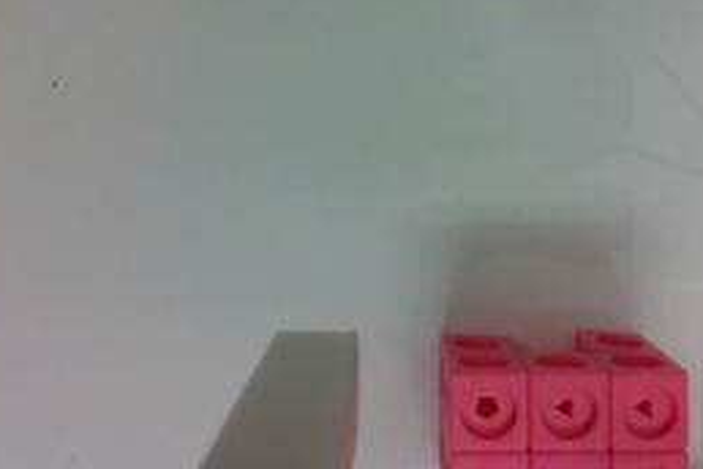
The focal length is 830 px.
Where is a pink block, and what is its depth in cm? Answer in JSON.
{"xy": [568, 407], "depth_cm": 20.7}
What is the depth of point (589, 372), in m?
0.207
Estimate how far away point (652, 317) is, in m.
0.243
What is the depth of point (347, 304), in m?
0.242
